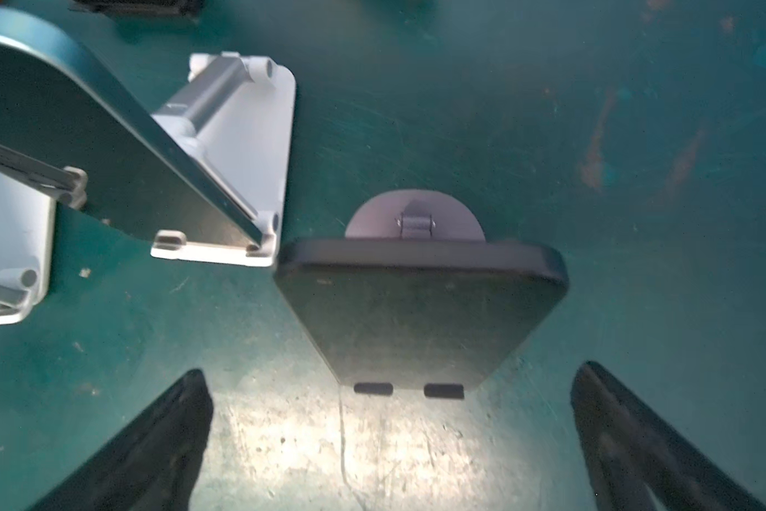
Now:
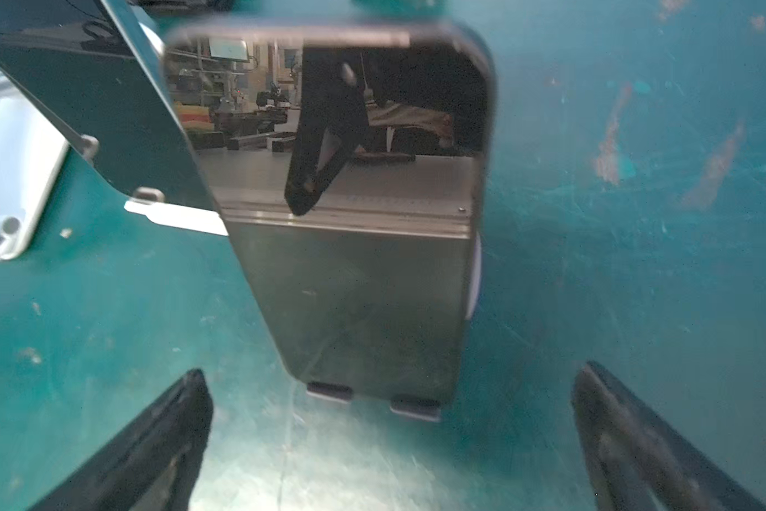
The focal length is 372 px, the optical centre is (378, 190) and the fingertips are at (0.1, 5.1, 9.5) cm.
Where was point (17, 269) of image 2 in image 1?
[45, 312]
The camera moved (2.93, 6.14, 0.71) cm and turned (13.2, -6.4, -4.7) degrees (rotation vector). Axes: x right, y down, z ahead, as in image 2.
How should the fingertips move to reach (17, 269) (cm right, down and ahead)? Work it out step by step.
In image 1: (45, 312)
Lens distortion: small
Without the rotation = (45, 312) rotated by (-13.2, 6.4, 4.7) degrees = (75, 372)
Parallax in y = 372 - 269 = 103 px
Pixels from centre = 372 - 190 = 182 px
Depth = (focal length * move down - pixels from centre * move ahead) / parallax = (372 * 6.14 - 182 * 0.71) / 103 = (2284.08 - 129.22) / 103 = 2154.86 / 103 = 20.9 cm
Right of the camera ~ -20.3 cm
Down from the camera ~ 4.2 cm
Offset = (right, down, depth) - fingertips = (-20.3, 4.2, 20.9) - (0.1, 5.1, 9.5) = (-20.4, -0.9, 11.4) cm
Between the fingers? no
